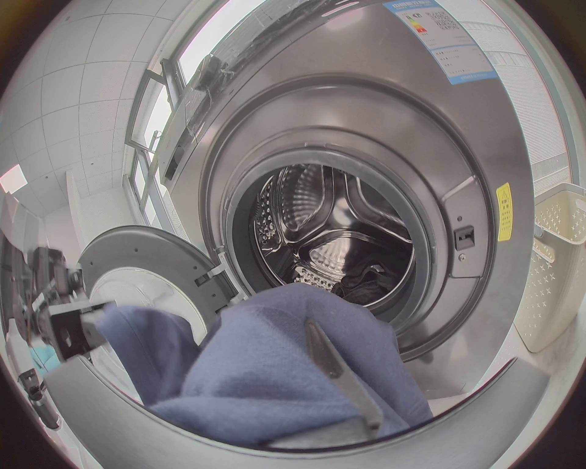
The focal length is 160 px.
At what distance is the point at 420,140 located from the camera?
0.103m

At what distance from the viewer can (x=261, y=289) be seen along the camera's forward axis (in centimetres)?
32.1

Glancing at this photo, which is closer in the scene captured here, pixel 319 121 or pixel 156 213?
pixel 319 121

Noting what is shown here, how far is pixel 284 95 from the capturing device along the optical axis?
5.40 inches

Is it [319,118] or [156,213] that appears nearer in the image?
[319,118]

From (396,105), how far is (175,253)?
38.9 cm

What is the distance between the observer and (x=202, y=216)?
0.976 feet

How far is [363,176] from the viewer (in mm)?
139

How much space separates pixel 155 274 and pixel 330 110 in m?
0.385

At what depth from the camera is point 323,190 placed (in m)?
0.446

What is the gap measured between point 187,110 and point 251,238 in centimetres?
27.5

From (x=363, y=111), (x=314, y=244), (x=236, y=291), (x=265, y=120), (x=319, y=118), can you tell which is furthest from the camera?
(x=314, y=244)

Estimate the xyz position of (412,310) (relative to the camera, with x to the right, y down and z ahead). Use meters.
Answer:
(0.151, 0.097, 0.159)

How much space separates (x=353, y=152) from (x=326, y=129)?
0.121 feet

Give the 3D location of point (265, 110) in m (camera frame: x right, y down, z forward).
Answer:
(-0.034, -0.145, 0.155)

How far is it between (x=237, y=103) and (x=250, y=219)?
19.1 cm

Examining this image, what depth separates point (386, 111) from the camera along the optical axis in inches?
4.14

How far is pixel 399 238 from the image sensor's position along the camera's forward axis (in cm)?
39.7

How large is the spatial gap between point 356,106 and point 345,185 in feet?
1.001

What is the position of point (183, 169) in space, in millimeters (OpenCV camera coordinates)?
(-222, -131, 265)

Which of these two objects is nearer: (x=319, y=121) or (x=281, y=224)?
(x=319, y=121)

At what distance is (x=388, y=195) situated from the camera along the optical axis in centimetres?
13.5

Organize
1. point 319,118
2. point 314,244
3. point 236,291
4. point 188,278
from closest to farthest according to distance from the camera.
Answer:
1. point 319,118
2. point 188,278
3. point 236,291
4. point 314,244
